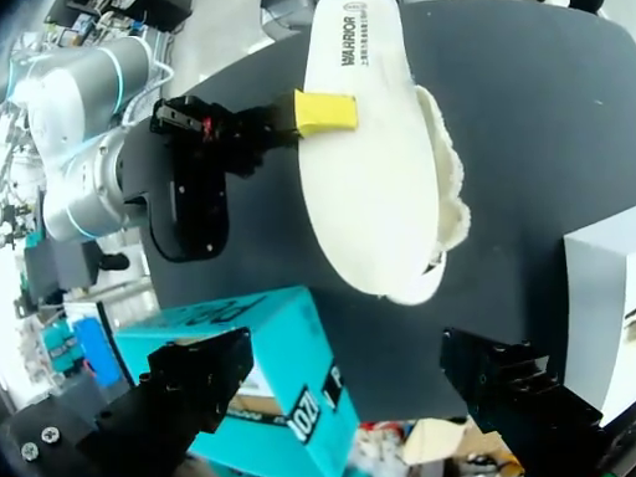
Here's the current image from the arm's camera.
Comparing how far the surface at (x=401, y=281) and the surface at (x=162, y=121) are from the camera, the farther is the surface at (x=401, y=281).
Comparing how far the surface at (x=414, y=139) and the surface at (x=277, y=265) are from the camera, the farther is the surface at (x=277, y=265).
Comparing how far the surface at (x=419, y=239) and the surface at (x=301, y=306) are from the camera, the farther is the surface at (x=301, y=306).
In this image, the depth of the surface at (x=465, y=280) is roughly 0.305 m.
